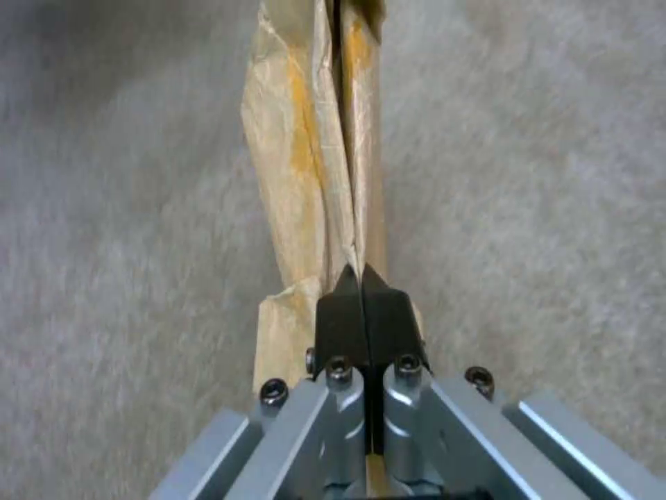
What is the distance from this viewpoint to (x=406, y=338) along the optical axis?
109mm

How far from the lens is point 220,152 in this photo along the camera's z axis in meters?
0.279

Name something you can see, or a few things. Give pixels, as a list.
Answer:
- paper (312, 153)

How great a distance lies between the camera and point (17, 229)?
9.57 inches

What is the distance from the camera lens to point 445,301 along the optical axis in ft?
0.763

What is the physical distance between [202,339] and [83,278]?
9.1cm

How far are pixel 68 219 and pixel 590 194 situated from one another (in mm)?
402

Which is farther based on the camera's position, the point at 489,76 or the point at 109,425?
the point at 489,76

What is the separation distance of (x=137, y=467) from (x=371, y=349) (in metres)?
0.157

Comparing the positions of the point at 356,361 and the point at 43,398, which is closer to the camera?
the point at 356,361

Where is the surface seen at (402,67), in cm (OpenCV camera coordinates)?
(6.9, -13.0, 33.1)

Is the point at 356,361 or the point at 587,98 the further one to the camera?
the point at 587,98

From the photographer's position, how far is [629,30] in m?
0.371

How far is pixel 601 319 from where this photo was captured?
9.11 inches

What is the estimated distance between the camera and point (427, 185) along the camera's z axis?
0.273 m

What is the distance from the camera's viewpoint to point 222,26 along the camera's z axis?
1.136 ft

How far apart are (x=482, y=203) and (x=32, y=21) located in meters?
0.444

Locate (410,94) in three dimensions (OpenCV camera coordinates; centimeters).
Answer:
(7.2, -10.5, 31.5)
